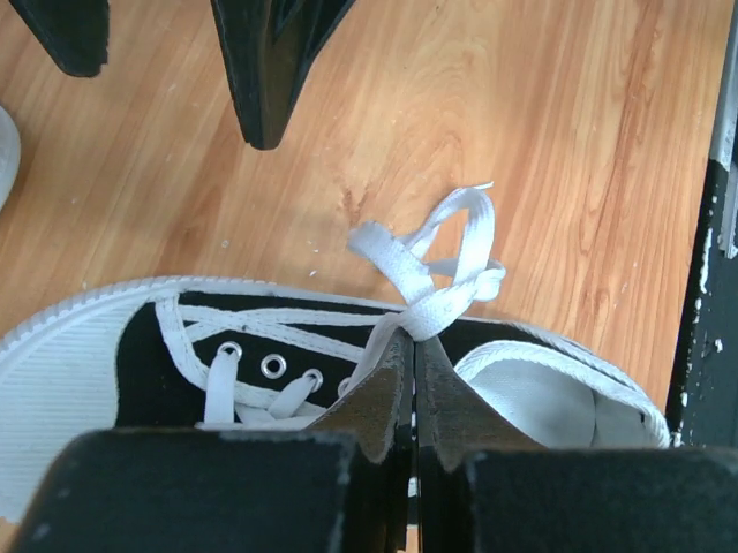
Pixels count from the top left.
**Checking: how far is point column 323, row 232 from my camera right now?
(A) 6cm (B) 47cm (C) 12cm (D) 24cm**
D

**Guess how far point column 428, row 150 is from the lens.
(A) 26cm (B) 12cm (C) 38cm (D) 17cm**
A

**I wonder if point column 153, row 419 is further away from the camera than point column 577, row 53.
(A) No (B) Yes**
A

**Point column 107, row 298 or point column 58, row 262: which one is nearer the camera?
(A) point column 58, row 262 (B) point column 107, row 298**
B

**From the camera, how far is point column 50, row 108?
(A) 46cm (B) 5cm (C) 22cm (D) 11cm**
C

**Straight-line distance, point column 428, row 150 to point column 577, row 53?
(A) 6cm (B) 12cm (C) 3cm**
B

